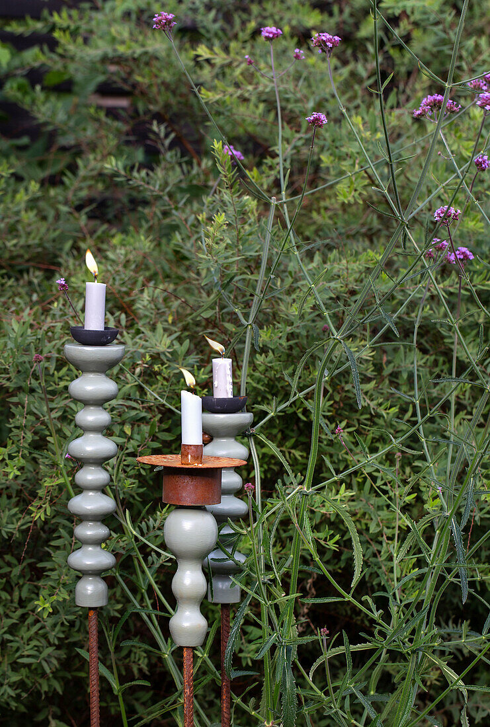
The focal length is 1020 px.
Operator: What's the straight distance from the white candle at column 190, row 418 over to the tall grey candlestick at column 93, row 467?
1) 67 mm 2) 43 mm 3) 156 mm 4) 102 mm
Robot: 3
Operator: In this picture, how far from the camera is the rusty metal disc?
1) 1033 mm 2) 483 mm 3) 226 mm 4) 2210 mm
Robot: 1
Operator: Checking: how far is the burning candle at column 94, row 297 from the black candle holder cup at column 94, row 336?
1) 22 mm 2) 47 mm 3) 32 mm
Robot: 2
